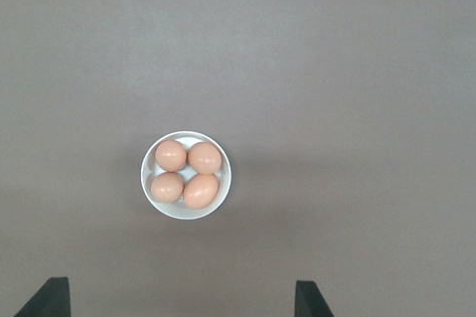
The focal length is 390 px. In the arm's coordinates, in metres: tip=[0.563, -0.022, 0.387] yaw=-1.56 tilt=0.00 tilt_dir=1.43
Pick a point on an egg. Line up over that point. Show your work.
Egg: pixel (205, 158)
Spot straight below the gripper: (201, 166)
Error right in the image ≈ 0.005 m
Error up in the image ≈ 0.011 m
Image right, in the arm's axes = (cos(yaw), sin(yaw)) = (cos(-1.56), sin(-1.56)) = (0.011, -1.000)
Image up, in the arm's axes = (-sin(yaw), cos(yaw)) = (1.000, 0.011)
Move = error right * image right + error up * image up = 0.005 * (0.011, -1.000) + 0.011 * (1.000, 0.011) = (0.011, -0.005) m
New position = tip + move = (0.563, -0.022) + (0.011, -0.005) = (0.574, -0.027) m
Distance to move = sqrt(0.011^2 + (-0.005)^2) = 0.012 m
Lined up before moving (within 0.02 m)? 0.012 < 0.02, so yes
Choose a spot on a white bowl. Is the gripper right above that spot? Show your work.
White bowl: pixel (176, 209)
Spot straight below the gripper: (201, 166)
Error right in the image ≈ -0.035 m
Error up in the image ≈ -0.059 m
Image right, in the arm's axes = (cos(yaw), sin(yaw)) = (cos(-1.56), sin(-1.56)) = (0.011, -1.000)
Image up, in the arm's axes = (-sin(yaw), cos(yaw)) = (1.000, 0.011)
Move = error right * image right + error up * image up = -0.035 * (0.011, -1.000) + (-0.059) * (1.000, 0.011) = (-0.059, 0.034) m
New position = tip + move = (0.563, -0.022) + (-0.059, 0.034) = (0.504, 0.012) m
Distance to move = sqrt((-0.059)^2 + 0.034^2) = 0.068 m
Lined up (within 0.02 m)? 0.068 >= 0.02, so no
